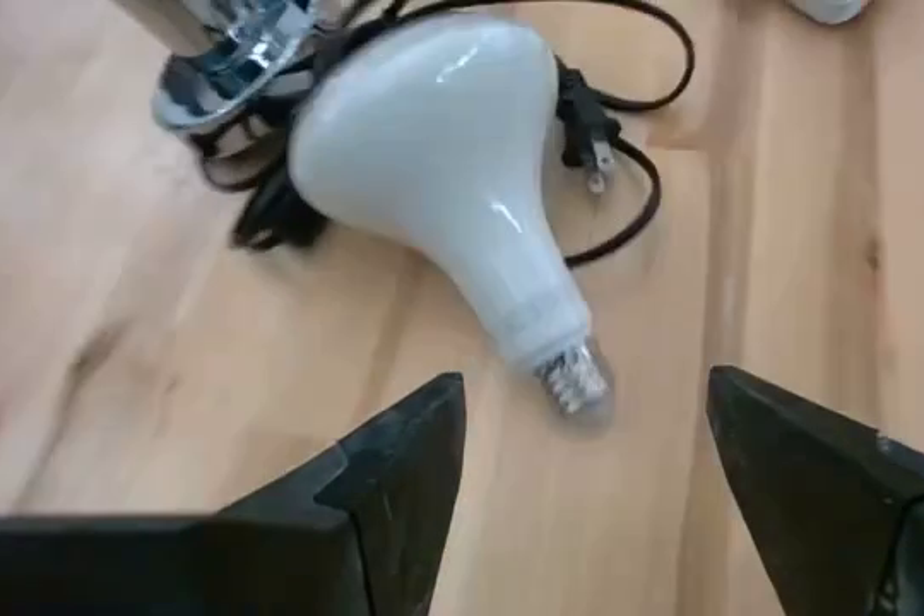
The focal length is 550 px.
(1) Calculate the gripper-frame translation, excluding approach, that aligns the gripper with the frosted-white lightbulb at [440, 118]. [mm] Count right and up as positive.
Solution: [-37, 50]
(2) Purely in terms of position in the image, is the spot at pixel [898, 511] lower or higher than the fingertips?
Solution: lower
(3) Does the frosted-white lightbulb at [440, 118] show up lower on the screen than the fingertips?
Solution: no
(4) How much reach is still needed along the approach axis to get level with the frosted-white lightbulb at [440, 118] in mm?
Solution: 78
